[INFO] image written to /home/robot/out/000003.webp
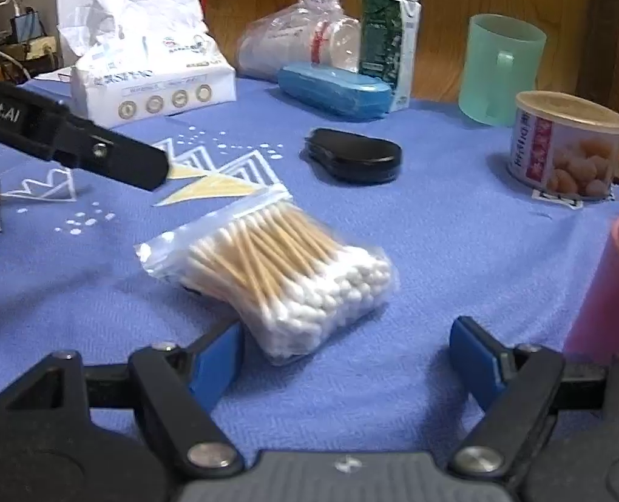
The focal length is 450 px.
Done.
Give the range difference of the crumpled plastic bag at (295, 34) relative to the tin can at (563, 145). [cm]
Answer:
Subtracting the depth of the tin can at (563, 145) from that of the crumpled plastic bag at (295, 34) gives 24.2 cm.
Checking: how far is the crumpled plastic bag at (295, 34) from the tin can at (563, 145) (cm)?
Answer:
The vector from the crumpled plastic bag at (295, 34) to the tin can at (563, 145) has a length of 35.5 cm.
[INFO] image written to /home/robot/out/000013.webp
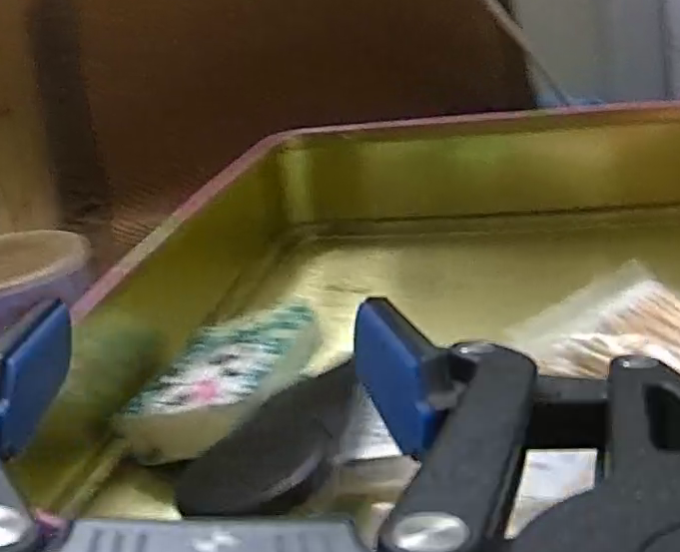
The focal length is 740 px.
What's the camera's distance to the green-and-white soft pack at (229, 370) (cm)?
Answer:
From the lens, the green-and-white soft pack at (229, 370) is about 25.9 cm away.
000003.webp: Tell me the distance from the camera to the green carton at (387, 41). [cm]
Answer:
The green carton at (387, 41) sits 39.5 cm from the camera.
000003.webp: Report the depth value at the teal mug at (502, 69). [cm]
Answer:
The teal mug at (502, 69) appears at a camera distance of 36.4 cm.
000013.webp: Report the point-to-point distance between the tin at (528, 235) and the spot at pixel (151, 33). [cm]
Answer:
The spot at pixel (151, 33) lies at a distance from the tin at (528, 235) of about 29.7 cm.
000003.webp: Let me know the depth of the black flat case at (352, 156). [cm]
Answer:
The black flat case at (352, 156) is at a depth of 27.4 cm.
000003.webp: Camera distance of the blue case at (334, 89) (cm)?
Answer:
Seen from the camera, the blue case at (334, 89) lies at a depth of 39.0 cm.
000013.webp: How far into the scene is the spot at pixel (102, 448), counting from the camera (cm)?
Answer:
The depth of the spot at pixel (102, 448) is 25.5 cm.
